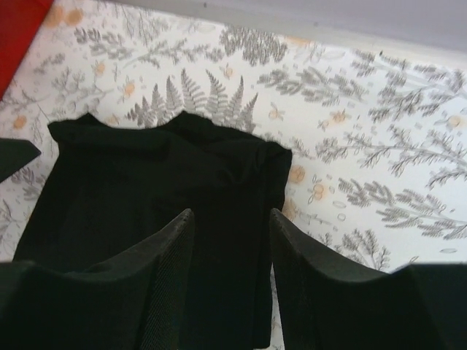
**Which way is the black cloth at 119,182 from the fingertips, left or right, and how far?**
left 4.5 inches

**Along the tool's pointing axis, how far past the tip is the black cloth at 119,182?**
4.0 inches

